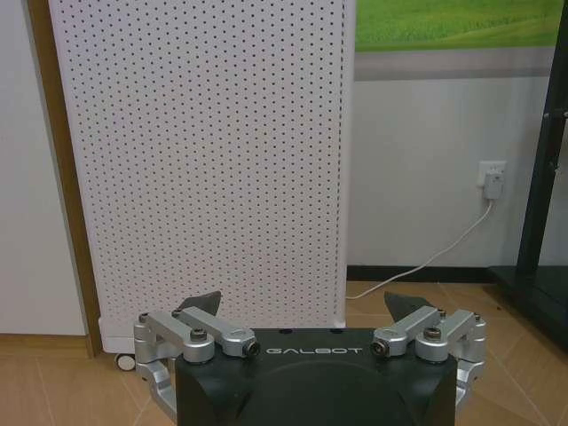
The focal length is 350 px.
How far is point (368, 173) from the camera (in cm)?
118.2
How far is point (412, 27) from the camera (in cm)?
105.2
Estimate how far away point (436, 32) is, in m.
1.051
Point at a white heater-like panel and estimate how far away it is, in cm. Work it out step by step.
Pixel: (204, 161)
Edges: (78, 176), (347, 176)
Apparent span = 347 - 78 = 269 px
Real span ≈ 54.1 cm
Depth = focal length · real span / apparent span = 350 · 54.1 / 269 = 70.4 cm
